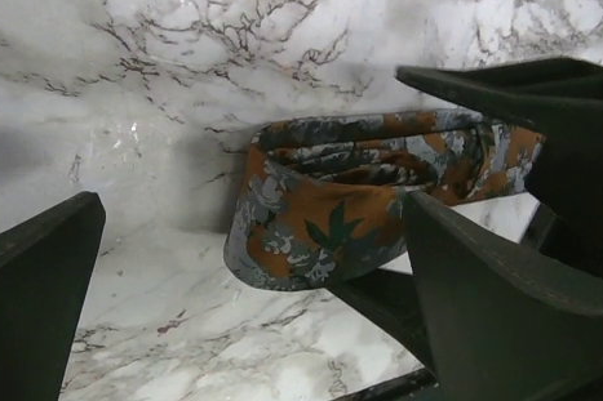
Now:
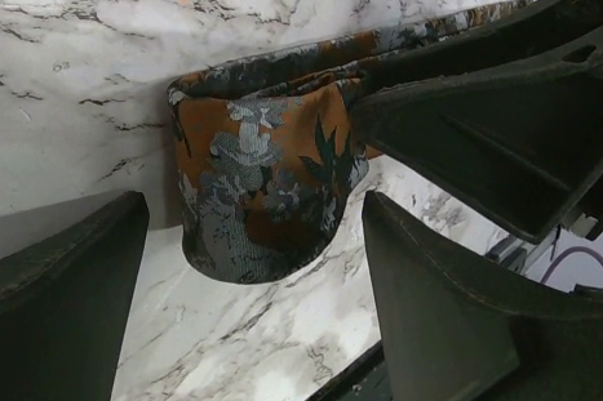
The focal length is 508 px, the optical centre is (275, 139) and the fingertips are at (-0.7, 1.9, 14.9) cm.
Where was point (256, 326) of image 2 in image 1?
[290, 325]
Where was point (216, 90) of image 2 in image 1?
[293, 138]
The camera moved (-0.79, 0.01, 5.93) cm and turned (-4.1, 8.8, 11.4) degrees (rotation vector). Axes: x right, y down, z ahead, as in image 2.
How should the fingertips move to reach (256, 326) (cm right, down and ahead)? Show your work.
Match in image 1: (290, 325)
Lens distortion: small
Without the rotation = (290, 325) rotated by (4.1, -8.8, -11.4) degrees = (245, 286)
Shift in y = 286 - 326 = -40 px
Pixels from centre = 286 - 139 = 147 px
Depth = (focal length * move down - pixels from centre * move ahead) / shift = (508 * 0.01 - 147 * 5.93) / (-40) = (5.08 - 871.71) / (-40) = -866.63 / (-40) = 21.7 cm
Right of the camera = (x - centre x) * depth / focal length = (256 - 275) * 21.7 / 508 = -0.8 cm
Down from the camera = (y - centre y) * depth / focal length = (326 - 139) * 21.7 / 508 = 8.0 cm
From the fingertips = (right, down, depth) - fingertips = (-0.8, 8.0, 21.7) - (-0.7, 1.9, 14.9) = (-0.1, 6.1, 6.8) cm
Between the fingers? no
